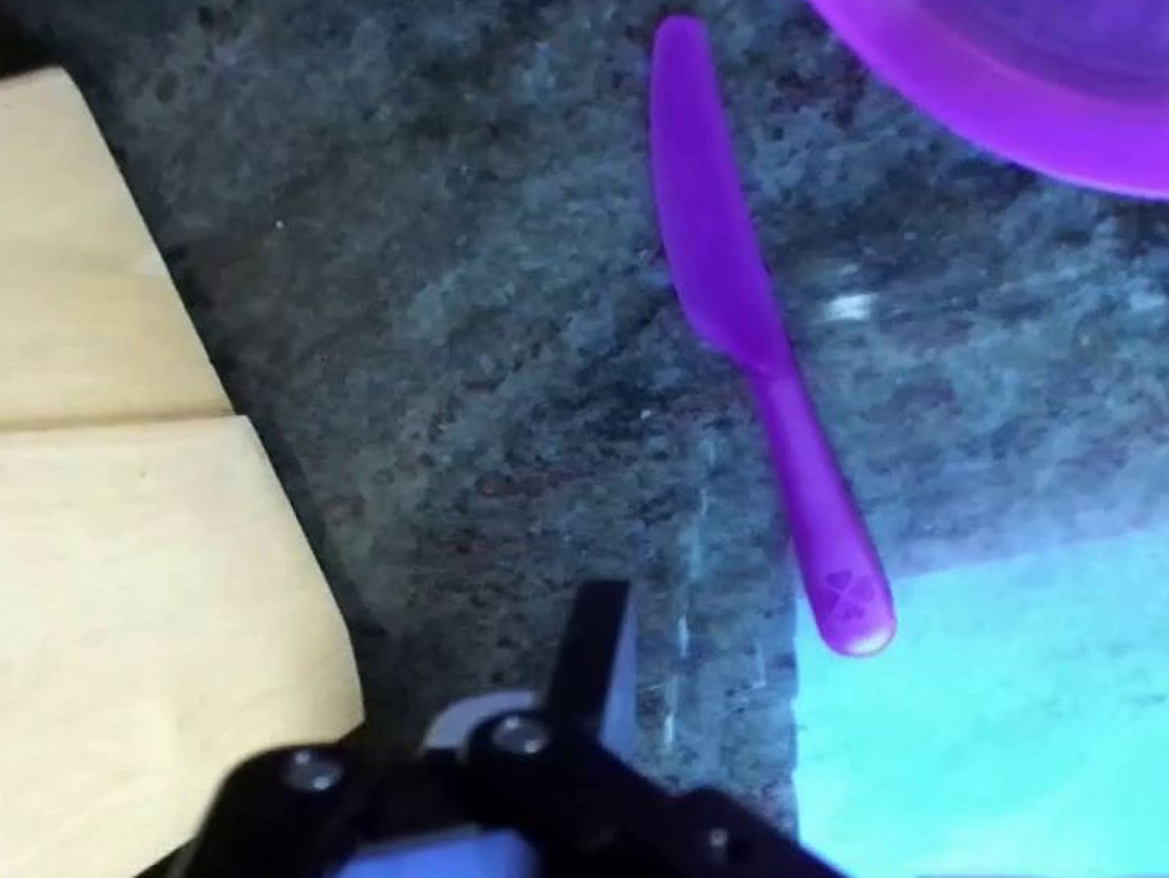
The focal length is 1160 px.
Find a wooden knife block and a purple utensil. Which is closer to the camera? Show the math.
Wooden knife block: at (3, 561), depth ≈ 20.6 cm
Purple utensil: at (776, 357), depth ≈ 28.7 cm
Compare the depths: 20.6 < 28.7
Closer: wooden knife block
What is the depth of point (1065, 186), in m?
0.269
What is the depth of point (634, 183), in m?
0.272
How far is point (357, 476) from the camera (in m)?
0.312
